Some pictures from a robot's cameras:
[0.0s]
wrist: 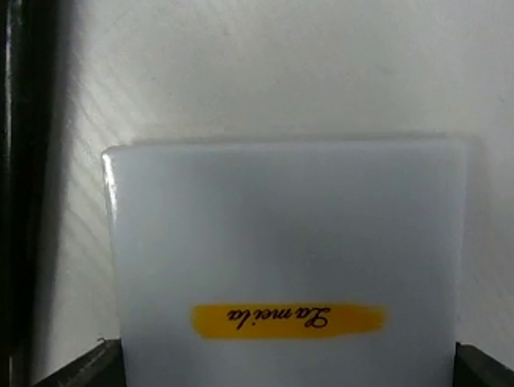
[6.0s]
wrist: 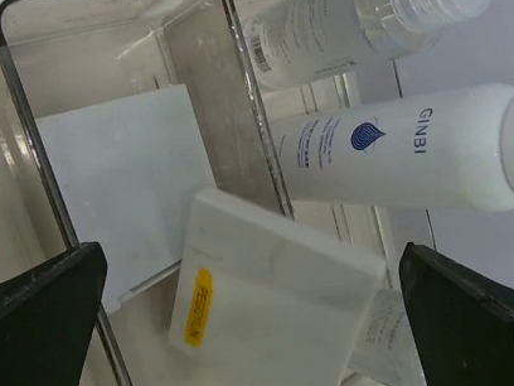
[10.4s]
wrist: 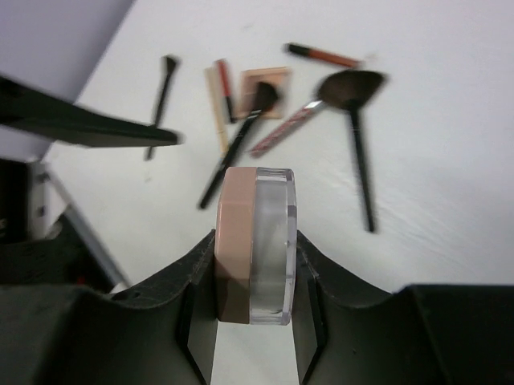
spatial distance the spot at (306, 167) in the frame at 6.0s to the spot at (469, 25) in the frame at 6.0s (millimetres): 136
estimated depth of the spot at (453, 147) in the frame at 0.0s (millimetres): 133
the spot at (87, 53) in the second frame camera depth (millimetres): 206
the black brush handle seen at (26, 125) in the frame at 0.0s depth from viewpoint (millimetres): 134
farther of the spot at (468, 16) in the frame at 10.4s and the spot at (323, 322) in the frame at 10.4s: spot at (468, 16) in the frame at 10.4s
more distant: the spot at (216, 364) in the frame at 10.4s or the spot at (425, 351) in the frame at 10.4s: spot at (216, 364) in the frame at 10.4s
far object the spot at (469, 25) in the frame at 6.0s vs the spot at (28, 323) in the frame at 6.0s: spot at (469, 25) in the frame at 6.0s
